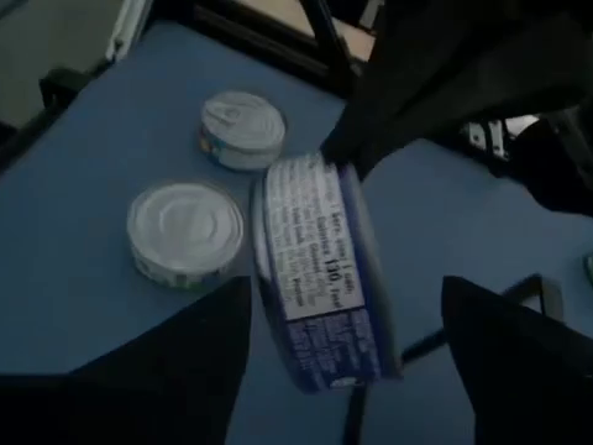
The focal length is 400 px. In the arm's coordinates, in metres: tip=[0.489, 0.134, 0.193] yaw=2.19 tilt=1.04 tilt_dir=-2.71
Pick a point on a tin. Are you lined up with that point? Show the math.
Tin: at (311, 278)
Where the gripper would land if lowered vertically: (347, 292)
Offset right in the picture ≈ -0.010 m
Offset up in the picture ≈ 0.002 m
Picture right, in the arm's axes = (cos(yaw), sin(yaw)) = (cos(2.19), sin(2.19)) = (-0.580, 0.814)
Picture up, in the arm's axes = (-sin(yaw), cos(yaw)) = (-0.814, -0.580)
Move = offset right × picture right + offset up × picture up = -0.010 × (-0.580, 0.814) + 0.002 × (-0.814, -0.580) = (0.004, -0.009) m
New position = tip + move = (0.489, 0.134) + (0.004, -0.009) = (0.493, 0.125) m
Distance to move = √(0.004² + (-0.009)²) = 0.010 m
Lined up (within 0.02 m)? 0.010 < 0.02, so yes
